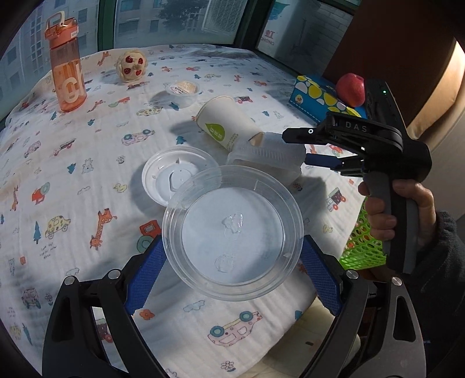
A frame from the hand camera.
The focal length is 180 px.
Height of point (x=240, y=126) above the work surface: 1.9 inches
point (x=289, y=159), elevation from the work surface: 1.9 inches
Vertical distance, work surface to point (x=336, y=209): 0.0 inches
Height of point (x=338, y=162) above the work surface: 2.2 inches
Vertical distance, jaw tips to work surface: 2.4 inches
